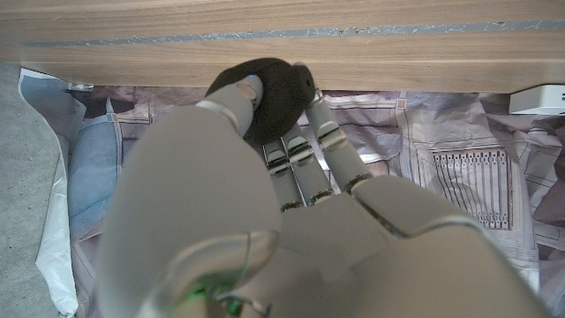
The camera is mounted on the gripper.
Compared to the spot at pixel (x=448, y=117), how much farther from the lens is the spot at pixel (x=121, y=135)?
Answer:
about 6.6 inches
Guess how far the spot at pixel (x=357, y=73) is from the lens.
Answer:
about 17.0 inches
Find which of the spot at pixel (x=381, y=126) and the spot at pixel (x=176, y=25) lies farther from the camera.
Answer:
the spot at pixel (x=381, y=126)
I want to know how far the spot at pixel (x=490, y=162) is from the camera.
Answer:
about 18.4 inches
